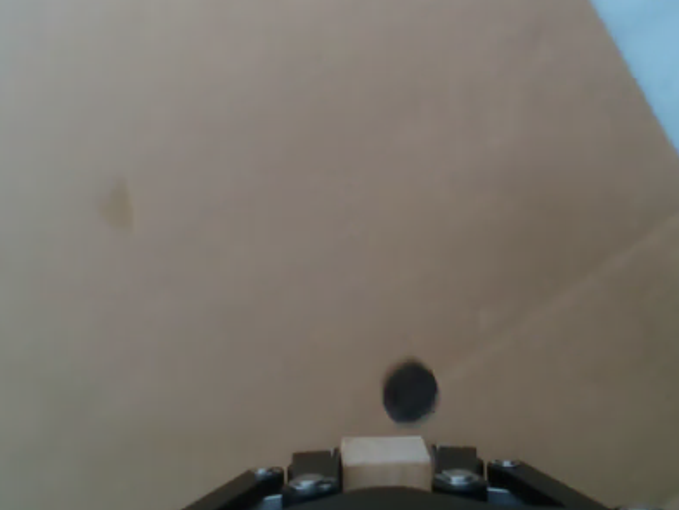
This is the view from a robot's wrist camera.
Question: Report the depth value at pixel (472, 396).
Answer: 28.6 centimetres.

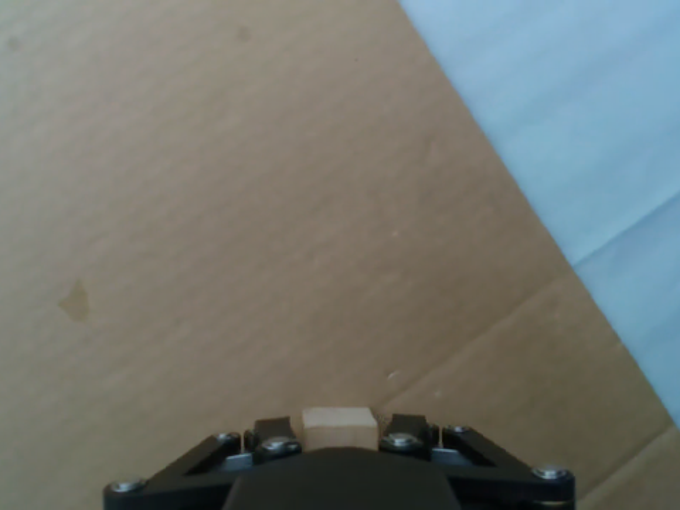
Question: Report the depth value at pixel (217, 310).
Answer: 27.3 centimetres.

